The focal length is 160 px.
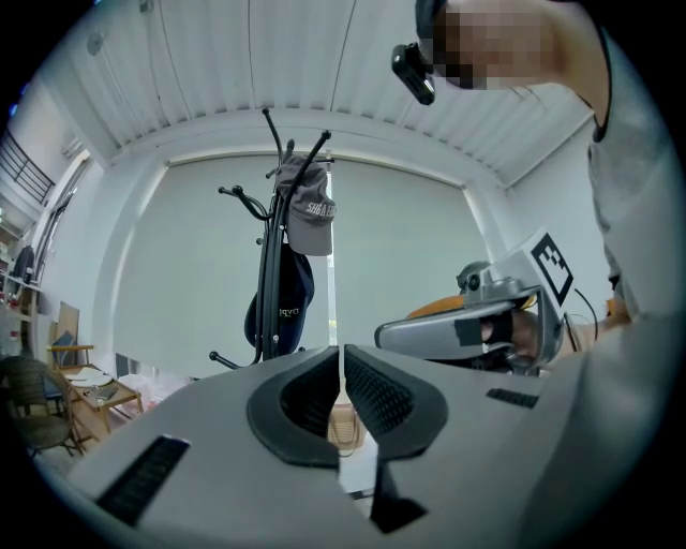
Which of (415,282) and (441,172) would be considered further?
(441,172)

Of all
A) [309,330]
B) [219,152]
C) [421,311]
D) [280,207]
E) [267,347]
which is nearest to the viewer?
[267,347]

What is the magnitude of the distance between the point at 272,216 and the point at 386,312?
876 mm

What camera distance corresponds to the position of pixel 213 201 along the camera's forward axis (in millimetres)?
1007

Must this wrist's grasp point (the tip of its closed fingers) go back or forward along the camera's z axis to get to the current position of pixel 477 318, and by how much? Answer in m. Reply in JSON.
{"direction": "back", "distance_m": 0.027}

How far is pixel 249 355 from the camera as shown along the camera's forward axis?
0.772m

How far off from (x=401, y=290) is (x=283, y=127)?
1710 millimetres

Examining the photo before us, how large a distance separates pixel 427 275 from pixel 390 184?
2.969ft

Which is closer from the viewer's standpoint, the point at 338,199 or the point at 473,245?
the point at 338,199

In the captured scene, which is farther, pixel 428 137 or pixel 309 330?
pixel 428 137

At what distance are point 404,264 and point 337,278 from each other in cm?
51.9

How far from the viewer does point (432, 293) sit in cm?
111.4

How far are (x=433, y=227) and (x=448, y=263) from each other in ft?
1.148

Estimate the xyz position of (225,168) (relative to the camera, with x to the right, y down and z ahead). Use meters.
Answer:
(-1.032, -0.921, 1.115)

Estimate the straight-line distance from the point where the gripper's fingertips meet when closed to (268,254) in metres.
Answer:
0.305

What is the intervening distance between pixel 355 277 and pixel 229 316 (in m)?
0.803

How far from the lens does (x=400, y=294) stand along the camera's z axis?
105.7cm

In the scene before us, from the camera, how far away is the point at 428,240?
1267mm

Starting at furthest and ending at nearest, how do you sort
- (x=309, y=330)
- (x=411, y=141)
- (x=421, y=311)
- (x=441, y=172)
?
(x=441, y=172) > (x=411, y=141) > (x=309, y=330) > (x=421, y=311)

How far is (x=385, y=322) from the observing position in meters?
0.977

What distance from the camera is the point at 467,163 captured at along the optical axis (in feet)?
5.100

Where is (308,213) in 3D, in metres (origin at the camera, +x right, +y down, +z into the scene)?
(-0.076, -0.133, 0.355)

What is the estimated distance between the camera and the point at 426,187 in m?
1.513

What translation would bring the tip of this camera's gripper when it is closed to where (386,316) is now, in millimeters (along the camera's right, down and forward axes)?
(280, 235, 879)

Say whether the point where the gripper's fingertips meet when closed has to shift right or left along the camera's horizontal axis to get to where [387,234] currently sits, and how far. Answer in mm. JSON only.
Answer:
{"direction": "right", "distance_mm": 346}

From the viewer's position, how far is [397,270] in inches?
43.69

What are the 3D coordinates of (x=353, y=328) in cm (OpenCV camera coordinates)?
(7.1, 33.9, 92.8)
